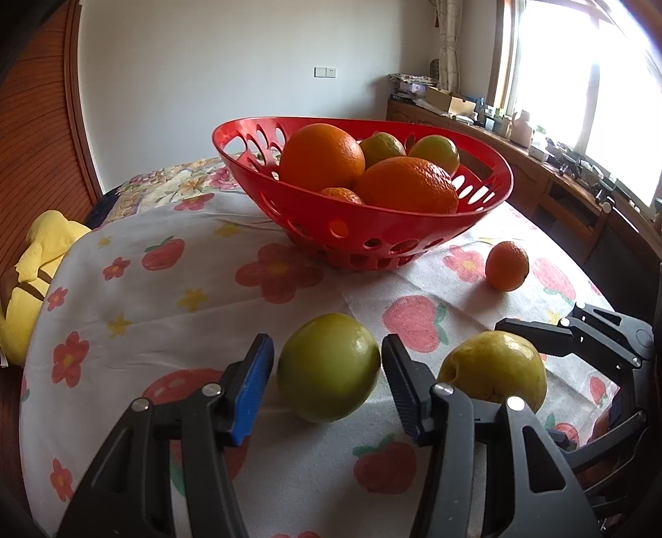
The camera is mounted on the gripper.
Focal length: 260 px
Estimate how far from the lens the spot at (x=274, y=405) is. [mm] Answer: 125
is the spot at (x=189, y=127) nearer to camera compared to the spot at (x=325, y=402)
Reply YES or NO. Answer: NO
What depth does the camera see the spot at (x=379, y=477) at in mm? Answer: 97
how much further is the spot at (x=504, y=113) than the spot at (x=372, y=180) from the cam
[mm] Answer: 1083
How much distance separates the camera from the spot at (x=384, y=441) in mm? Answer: 113
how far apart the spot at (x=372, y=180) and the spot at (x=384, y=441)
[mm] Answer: 176
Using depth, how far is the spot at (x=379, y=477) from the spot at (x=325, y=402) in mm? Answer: 59
